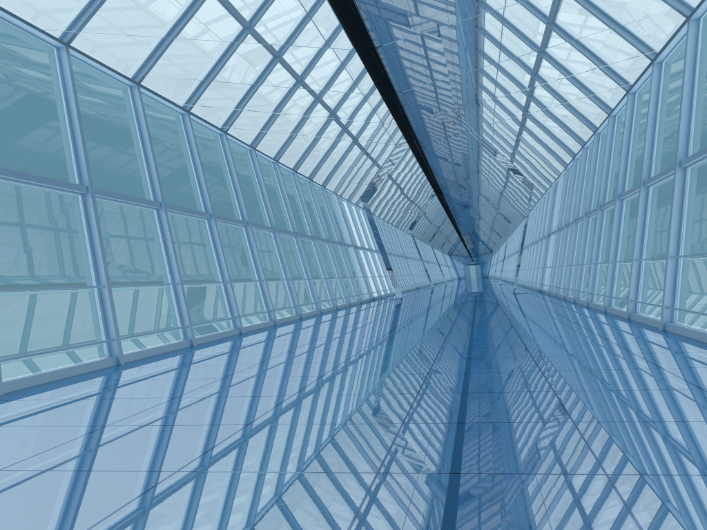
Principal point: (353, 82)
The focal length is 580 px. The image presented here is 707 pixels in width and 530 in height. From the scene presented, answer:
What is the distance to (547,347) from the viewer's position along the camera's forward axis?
22.3 feet

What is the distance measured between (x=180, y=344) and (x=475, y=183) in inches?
524

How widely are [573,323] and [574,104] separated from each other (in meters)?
4.81

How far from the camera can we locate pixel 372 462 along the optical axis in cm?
289

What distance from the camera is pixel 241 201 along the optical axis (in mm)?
13876

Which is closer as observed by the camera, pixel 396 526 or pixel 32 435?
pixel 396 526

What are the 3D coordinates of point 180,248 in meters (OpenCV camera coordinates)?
(-10.03, 9.58, 33.90)

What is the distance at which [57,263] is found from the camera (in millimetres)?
39908

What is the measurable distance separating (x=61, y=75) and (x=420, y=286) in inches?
1491

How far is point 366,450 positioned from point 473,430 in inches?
26.9

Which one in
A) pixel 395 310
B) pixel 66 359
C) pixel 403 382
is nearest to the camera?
pixel 403 382

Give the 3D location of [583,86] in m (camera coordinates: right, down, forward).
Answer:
(4.52, 0.07, 11.47)

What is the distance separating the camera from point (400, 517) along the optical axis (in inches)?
86.8

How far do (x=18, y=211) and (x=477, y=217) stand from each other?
109ft

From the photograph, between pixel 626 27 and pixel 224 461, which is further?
pixel 626 27

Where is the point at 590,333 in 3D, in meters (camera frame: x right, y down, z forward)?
(3.24, 3.42, 7.98)

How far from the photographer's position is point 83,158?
8.26 m

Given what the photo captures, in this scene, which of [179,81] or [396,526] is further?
[179,81]

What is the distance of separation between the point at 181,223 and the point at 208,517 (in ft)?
113

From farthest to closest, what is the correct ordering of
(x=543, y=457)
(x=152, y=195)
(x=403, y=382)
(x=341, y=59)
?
(x=152, y=195), (x=341, y=59), (x=403, y=382), (x=543, y=457)

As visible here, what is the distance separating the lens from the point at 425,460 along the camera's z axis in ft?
9.39

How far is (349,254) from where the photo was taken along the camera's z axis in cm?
3795

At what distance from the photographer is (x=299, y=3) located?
6098mm
